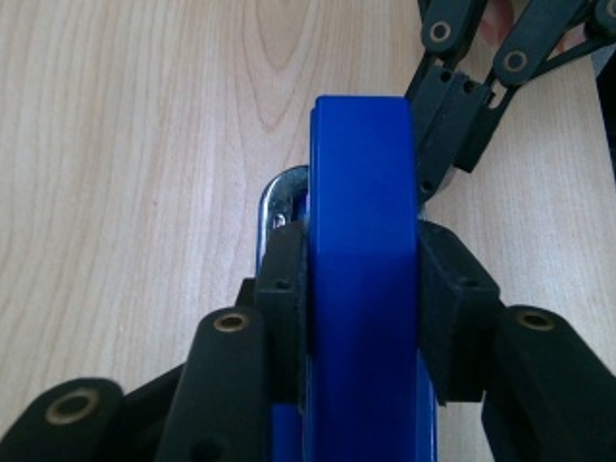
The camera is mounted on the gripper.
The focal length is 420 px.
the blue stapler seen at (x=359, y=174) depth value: 83 millimetres
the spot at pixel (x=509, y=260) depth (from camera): 146 millimetres
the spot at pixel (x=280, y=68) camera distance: 170 millimetres
